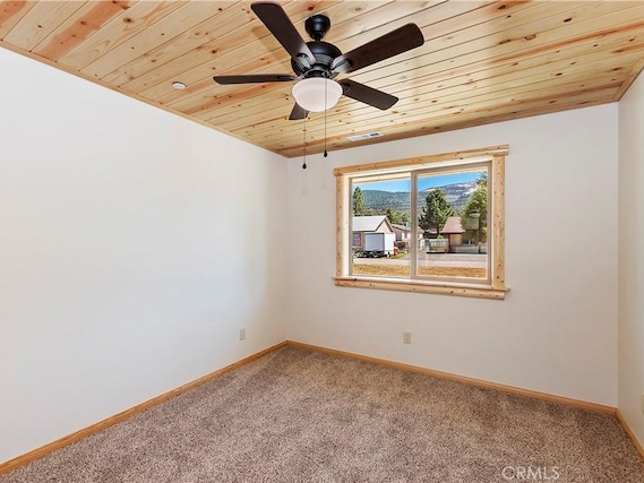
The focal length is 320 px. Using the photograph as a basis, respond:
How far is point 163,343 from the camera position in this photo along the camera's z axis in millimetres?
2620

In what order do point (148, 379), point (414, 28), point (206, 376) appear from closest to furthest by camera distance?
point (414, 28) < point (148, 379) < point (206, 376)

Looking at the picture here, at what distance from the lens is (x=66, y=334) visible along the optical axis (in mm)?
2011

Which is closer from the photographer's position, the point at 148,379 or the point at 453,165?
the point at 148,379

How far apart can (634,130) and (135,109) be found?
11.5 ft

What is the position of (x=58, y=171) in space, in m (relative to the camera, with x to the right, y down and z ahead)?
(-1.67, -0.44, 1.97)

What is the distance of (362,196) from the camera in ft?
12.7

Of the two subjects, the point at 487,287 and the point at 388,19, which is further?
the point at 487,287

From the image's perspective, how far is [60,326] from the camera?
1985mm

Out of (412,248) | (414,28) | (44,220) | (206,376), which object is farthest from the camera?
(412,248)

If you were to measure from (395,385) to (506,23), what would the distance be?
2.75 metres

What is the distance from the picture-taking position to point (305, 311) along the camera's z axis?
3.99 metres

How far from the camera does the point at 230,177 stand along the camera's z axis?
10.8ft

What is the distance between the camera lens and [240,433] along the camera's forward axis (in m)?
2.17

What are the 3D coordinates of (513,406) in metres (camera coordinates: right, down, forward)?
(1.51, 1.31, 2.64)

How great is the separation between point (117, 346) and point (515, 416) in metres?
2.99

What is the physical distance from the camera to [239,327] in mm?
3385

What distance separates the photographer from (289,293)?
410cm

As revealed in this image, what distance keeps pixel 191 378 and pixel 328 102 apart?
259cm

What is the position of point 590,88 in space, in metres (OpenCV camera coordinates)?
(1.86, -1.06, 2.35)

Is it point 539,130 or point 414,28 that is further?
point 539,130

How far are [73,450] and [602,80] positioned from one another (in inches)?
163

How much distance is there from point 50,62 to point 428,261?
343cm
